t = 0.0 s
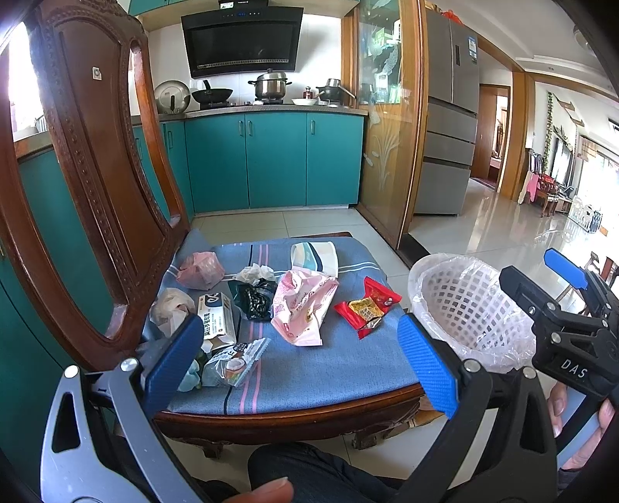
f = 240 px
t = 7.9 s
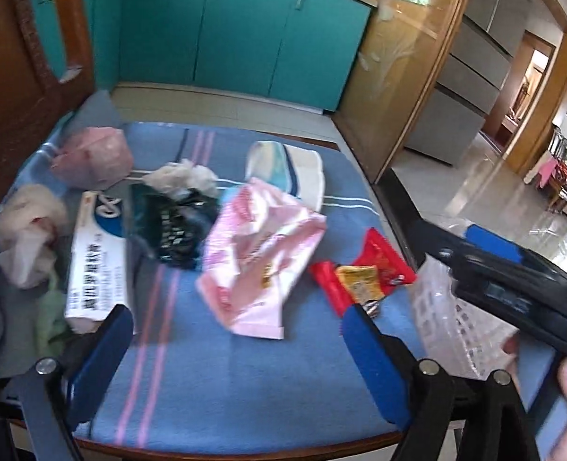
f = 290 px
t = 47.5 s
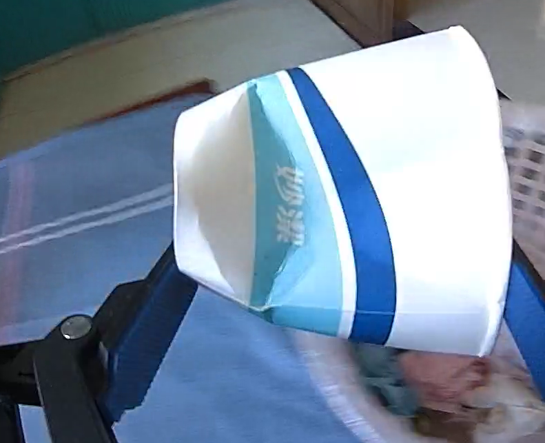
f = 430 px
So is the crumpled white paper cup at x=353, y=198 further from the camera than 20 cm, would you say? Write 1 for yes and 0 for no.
0
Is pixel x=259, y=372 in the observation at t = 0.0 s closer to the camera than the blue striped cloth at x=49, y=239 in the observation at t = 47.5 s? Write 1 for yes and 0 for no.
1
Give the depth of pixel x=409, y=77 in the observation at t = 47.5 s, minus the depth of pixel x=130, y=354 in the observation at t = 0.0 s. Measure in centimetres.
-12.1 cm
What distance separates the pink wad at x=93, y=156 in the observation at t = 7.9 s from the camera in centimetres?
approx. 24.5 cm
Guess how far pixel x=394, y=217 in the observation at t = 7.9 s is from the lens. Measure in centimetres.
approx. 116.9 cm
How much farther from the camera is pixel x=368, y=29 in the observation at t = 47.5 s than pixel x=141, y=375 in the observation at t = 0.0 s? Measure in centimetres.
111.6 cm
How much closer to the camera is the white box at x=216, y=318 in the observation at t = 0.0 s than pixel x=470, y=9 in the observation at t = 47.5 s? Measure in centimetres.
104.6 cm
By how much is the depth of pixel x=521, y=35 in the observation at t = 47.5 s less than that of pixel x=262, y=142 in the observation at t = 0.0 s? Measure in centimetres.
29.4 cm
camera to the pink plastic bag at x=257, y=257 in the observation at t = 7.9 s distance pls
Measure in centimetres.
approx. 22.2 cm
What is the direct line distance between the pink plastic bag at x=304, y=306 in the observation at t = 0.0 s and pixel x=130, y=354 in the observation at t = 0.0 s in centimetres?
approx. 25.3 cm
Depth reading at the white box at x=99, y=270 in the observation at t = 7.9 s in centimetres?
approx. 16.9 cm
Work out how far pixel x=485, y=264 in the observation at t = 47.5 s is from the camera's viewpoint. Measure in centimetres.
approx. 9.2 cm
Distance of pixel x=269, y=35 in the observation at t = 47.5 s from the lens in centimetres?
approx. 136.2 cm
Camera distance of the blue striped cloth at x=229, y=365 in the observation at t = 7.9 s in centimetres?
approx. 19.4 cm
